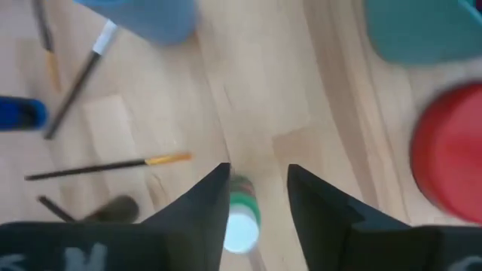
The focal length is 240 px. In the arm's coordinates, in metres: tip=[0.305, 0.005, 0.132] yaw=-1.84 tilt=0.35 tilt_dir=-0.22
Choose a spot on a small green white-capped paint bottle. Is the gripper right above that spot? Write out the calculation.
Small green white-capped paint bottle: at (243, 226)
Spot straight below the gripper: (252, 153)
Gap right in the picture ≈ -0.008 m
Gap up in the picture ≈ -0.041 m
Picture right, in the arm's axes = (cos(yaw), sin(yaw)) = (cos(-1.84), sin(-1.84)) = (-0.266, -0.964)
Picture up, in the arm's axes = (-sin(yaw), cos(yaw)) = (0.964, -0.266)
Move = gap right · picture right + gap up · picture up = -0.008 · (-0.266, -0.964) + (-0.041) · (0.964, -0.266) = (-0.037, 0.019) m
Goal = tip + move = (0.305, 0.005) + (-0.037, 0.019) = (0.268, 0.024) m
Distance to move = √((-0.037)² + 0.019²) = 0.042 m
Lined up (within 0.02 m)? 0.042 ≥ 0.02, so no
